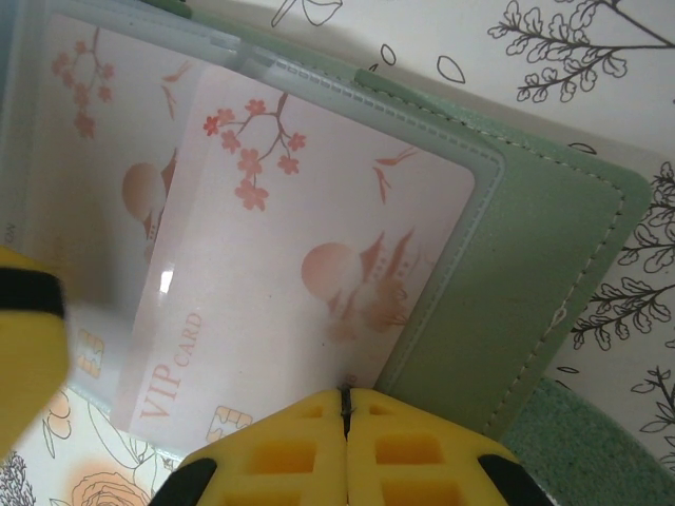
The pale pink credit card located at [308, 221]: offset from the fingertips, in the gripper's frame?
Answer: 8 mm left, 42 mm up, 10 mm forward
